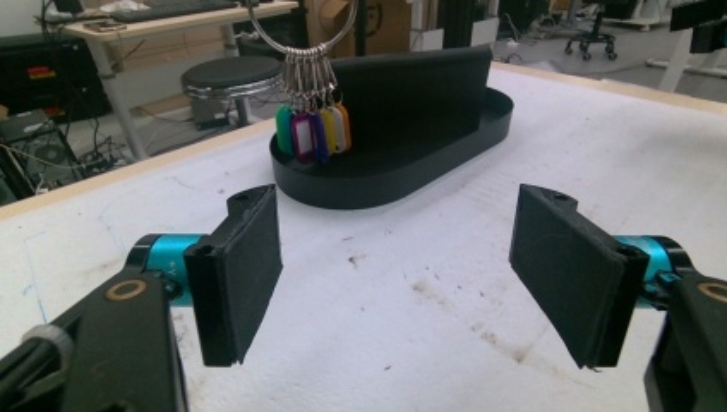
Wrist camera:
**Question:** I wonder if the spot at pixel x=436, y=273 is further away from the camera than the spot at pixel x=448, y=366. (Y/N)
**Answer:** Y

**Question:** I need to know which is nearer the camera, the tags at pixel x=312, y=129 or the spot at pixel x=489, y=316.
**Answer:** The spot at pixel x=489, y=316

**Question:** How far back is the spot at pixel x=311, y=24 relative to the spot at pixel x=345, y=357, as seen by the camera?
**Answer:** 2473 millimeters

